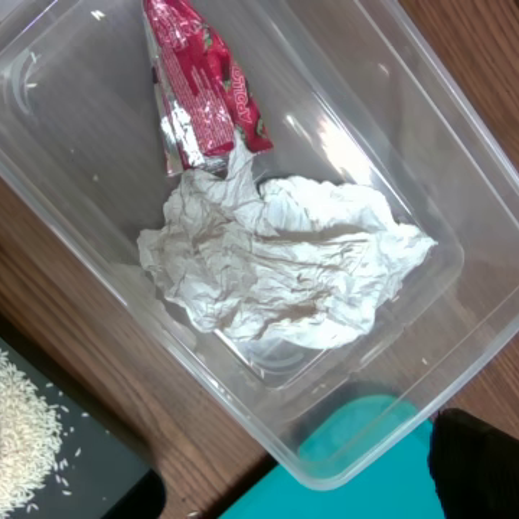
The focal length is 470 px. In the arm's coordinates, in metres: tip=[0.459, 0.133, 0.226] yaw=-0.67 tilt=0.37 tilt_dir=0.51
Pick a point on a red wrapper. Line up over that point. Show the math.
Red wrapper: at (205, 101)
Where the gripper would land: (162, 281)
Offset right in the image ≈ 0.025 m
Offset up in the image ≈ 0.105 m
Image right, in the arm's axes = (cos(yaw), sin(yaw)) = (cos(-0.67), sin(-0.67)) = (0.784, -0.621)
Image up, in the arm's axes = (-sin(yaw), cos(yaw)) = (0.621, 0.784)
Move = offset right × image right + offset up × image up = 0.025 × (0.784, -0.621) + 0.105 × (0.621, 0.784) = (0.085, 0.067) m
Target = tip + move = (0.459, 0.133) + (0.085, 0.067) = (0.544, 0.200) m
Length of the move = √(0.085² + 0.067²) = 0.108 m
Lined up before moving (within 0.02 m)? 0.108 ≥ 0.02, so no
